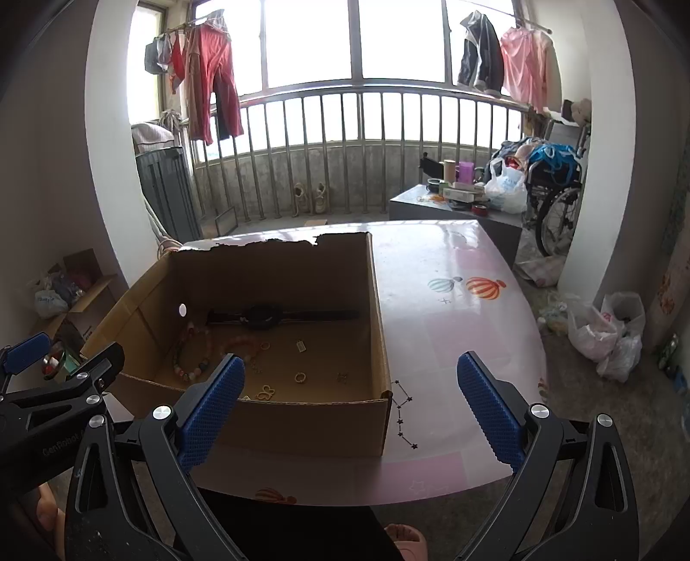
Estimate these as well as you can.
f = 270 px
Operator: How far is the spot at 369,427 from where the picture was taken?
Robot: 6.4in.
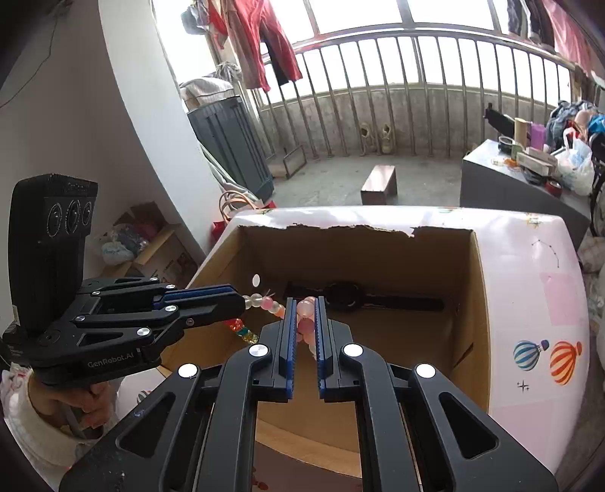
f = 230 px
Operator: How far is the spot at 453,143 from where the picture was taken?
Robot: 51.5in.
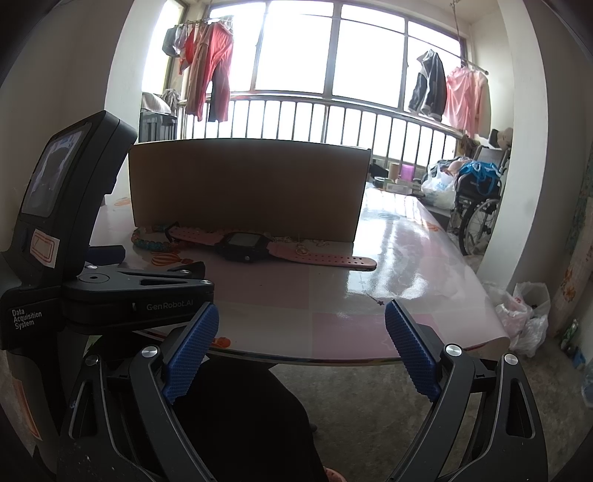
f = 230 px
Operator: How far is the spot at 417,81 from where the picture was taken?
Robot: 47.9in.
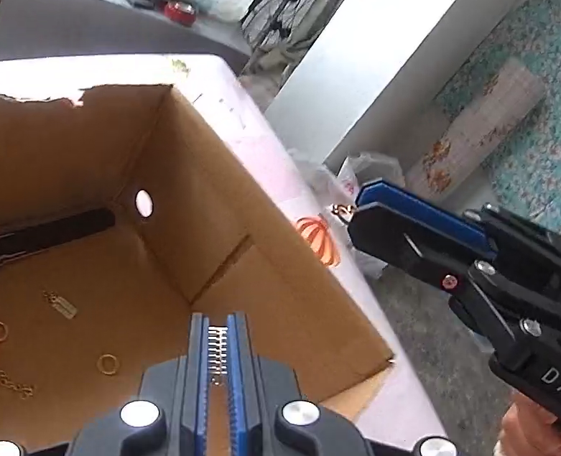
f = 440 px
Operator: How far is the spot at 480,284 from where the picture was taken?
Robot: 6.5in.
